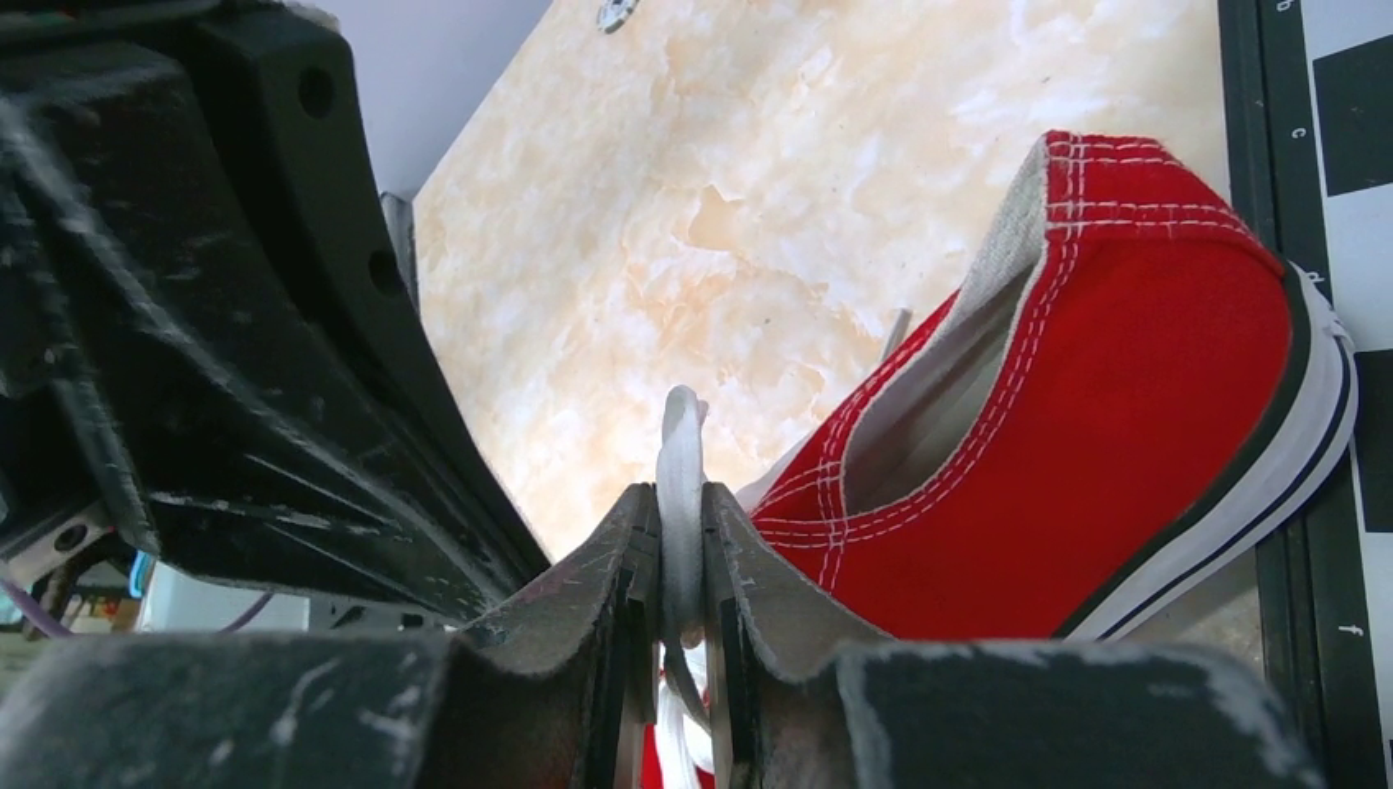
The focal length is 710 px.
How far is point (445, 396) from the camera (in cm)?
13.9
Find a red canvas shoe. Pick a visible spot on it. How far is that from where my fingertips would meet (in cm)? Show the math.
Where the fingertips would meet: at (677, 497), depth ~ 14.9 cm
Red canvas shoe: at (1094, 428), depth ~ 12.9 cm
Forward = object depth - fingertip depth = 12.9 - 14.9 = -2.0 cm
Right of the fingertips ~ 7.7 cm
Down from the fingertips ~ -1.5 cm
Straight-line distance = sqrt(forward**2 + right**2 + down**2) = sqrt((-2.0)**2 + 7.7**2 + (-1.5)**2) = 8.1 cm
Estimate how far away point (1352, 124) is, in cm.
15.1
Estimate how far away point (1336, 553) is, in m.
0.133
